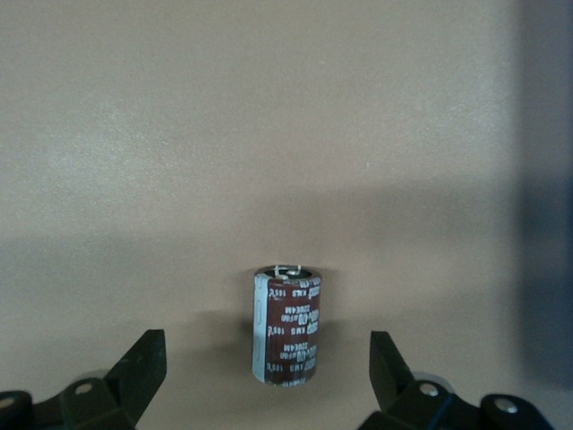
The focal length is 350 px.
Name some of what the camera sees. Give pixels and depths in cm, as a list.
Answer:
- brown capacitor (286, 324): 14.2 cm

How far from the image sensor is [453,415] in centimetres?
9.9

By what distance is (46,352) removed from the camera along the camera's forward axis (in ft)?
0.57

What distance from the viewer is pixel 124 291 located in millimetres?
171

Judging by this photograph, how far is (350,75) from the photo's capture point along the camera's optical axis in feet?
0.52

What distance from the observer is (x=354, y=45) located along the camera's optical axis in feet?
0.52

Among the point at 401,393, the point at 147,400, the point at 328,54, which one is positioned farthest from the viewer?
the point at 328,54

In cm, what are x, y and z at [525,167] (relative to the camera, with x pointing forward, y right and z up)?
(16.3, 11.1, 2.4)

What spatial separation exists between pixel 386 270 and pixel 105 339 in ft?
0.48

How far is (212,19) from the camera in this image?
158 mm

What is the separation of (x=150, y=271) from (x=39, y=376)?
0.267 ft

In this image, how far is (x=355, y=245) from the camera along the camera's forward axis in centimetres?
16.7

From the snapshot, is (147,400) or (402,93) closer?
(147,400)

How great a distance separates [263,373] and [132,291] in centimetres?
7.7

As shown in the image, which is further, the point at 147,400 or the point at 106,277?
the point at 106,277

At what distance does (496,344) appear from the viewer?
0.561ft

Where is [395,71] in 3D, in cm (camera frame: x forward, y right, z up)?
(15.9, 4.9, 6.8)

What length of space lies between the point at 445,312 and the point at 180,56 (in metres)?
0.18
